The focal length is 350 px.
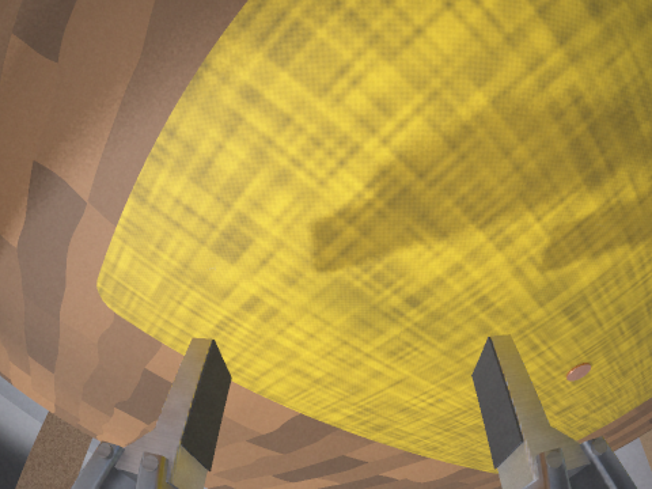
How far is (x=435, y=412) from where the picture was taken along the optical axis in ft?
0.665

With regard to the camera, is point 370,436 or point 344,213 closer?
point 344,213

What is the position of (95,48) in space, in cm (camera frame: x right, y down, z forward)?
(-8.2, -6.8, 8.9)

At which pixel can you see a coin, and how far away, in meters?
(579, 371), 0.172 meters

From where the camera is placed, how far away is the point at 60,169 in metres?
0.118

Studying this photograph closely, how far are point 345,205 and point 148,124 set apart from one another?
3.00 inches

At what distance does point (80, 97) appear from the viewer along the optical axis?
0.327ft

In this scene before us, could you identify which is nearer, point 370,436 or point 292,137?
point 292,137

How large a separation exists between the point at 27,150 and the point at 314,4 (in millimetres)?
138

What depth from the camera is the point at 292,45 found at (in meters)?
0.089

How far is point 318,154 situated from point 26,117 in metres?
0.130

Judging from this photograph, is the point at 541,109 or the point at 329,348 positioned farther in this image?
the point at 329,348

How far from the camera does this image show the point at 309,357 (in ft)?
0.564

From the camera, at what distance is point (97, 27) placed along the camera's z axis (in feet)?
0.278

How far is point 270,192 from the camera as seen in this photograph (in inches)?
4.65

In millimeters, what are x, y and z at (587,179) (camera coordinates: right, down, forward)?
(98, -25, 103)

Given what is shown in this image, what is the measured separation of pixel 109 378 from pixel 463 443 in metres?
0.288

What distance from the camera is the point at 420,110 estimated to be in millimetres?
97
